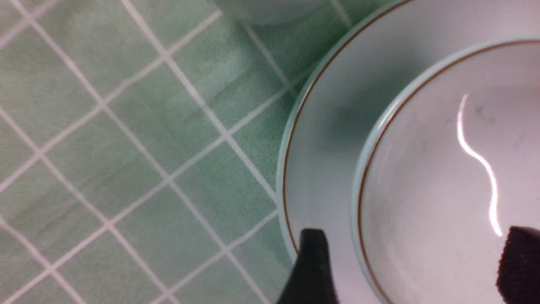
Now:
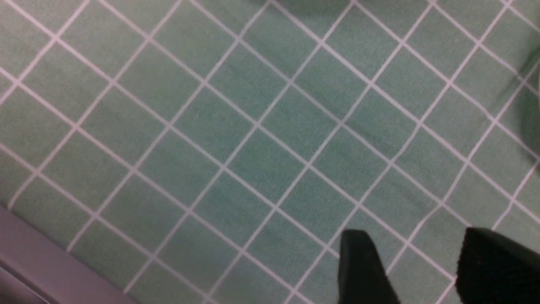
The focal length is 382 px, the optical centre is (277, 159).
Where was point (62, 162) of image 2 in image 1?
out of view
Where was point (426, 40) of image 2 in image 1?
out of view
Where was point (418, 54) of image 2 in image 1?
out of view
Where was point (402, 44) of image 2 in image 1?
out of view
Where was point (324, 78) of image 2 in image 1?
out of view
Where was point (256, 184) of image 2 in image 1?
out of view
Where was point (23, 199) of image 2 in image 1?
out of view
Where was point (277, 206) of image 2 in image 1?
out of view
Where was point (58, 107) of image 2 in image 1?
out of view
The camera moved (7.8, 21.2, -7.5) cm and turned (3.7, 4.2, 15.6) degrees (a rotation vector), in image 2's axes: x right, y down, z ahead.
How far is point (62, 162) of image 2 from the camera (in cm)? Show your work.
In image 1: out of view, so can't triangulate
Depth ~ 26.4 cm
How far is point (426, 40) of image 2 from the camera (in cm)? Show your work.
In image 1: out of view, so can't triangulate
Depth ~ 29.8 cm
